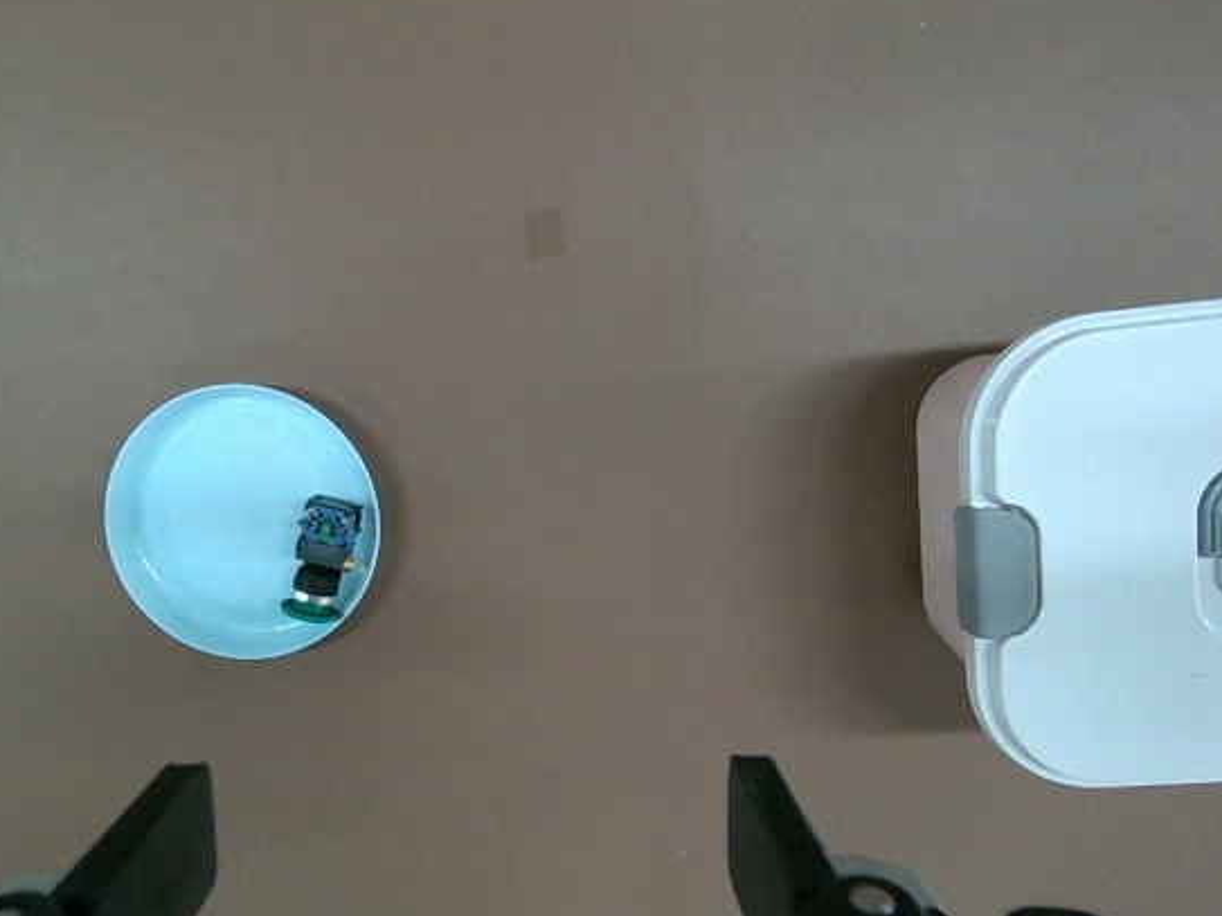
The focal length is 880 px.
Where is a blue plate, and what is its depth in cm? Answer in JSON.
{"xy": [190, 550], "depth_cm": 59.2}
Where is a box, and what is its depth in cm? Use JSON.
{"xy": [1121, 550], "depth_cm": 41.3}
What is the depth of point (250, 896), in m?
0.623
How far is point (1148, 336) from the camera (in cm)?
40.0
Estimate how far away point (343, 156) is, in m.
0.559
